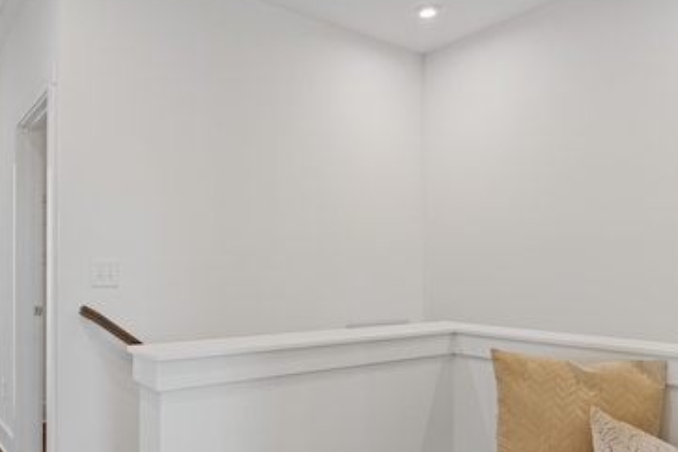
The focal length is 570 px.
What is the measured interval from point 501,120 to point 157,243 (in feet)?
7.04

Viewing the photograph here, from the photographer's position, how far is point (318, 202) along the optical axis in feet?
11.4

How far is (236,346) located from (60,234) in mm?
1220

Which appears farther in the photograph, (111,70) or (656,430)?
(111,70)

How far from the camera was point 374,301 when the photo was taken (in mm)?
3677

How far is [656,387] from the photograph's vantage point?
189 centimetres

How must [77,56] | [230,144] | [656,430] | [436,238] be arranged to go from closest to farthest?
1. [656,430]
2. [77,56]
3. [230,144]
4. [436,238]

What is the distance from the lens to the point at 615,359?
81.5 inches

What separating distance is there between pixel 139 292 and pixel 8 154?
5.81 ft

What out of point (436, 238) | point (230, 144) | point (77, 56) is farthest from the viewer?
point (436, 238)

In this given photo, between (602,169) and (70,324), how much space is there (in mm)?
2748

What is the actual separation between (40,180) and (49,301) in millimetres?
1179

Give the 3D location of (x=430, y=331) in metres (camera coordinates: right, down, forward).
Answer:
(0.38, 0.45, 2.39)

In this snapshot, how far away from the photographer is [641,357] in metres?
2.00

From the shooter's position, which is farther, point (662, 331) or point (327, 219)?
point (327, 219)

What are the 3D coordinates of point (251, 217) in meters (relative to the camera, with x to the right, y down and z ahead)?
(-0.50, -0.04, 3.15)

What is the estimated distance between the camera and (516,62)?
11.6 ft

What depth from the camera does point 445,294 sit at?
12.5ft

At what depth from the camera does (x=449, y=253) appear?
381 centimetres

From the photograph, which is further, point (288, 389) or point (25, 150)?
point (25, 150)

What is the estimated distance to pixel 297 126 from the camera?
3.41 meters

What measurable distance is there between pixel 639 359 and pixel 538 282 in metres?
1.32

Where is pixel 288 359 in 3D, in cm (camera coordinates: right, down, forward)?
(-18, 46, 192)
